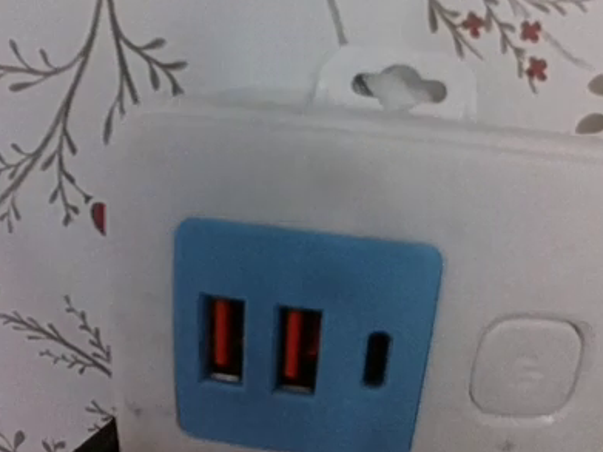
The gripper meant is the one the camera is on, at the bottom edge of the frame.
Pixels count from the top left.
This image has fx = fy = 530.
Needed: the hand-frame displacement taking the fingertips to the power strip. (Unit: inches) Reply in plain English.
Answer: Go 0.1 inches to the right, 1.8 inches up and 0.5 inches back.
